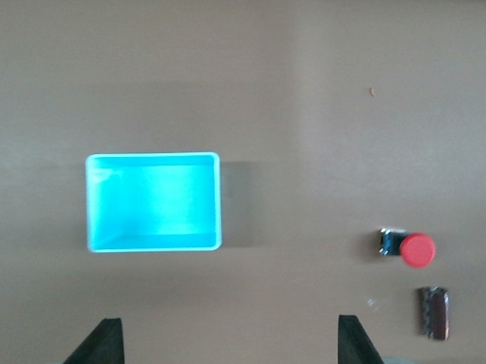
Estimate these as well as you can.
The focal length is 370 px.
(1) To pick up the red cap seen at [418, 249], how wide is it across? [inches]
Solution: About 1.6 in.
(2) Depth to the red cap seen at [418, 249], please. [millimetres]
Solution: It's roughly 401 mm from the lens.
